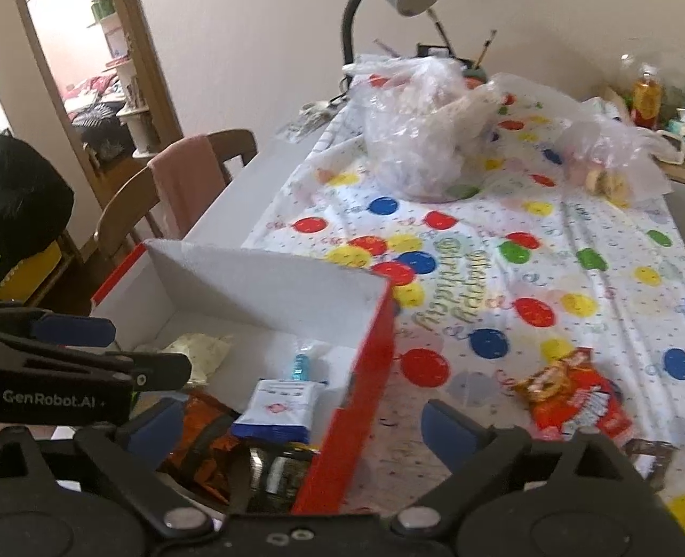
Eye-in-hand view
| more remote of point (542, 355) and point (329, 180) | point (329, 180) |
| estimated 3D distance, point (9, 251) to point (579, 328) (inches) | 74.9 |
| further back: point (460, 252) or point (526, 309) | point (460, 252) |
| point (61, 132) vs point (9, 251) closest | point (9, 251) |
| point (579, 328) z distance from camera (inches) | 15.1 |
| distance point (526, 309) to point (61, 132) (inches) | 86.4 |
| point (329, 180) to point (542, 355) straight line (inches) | 16.9 |
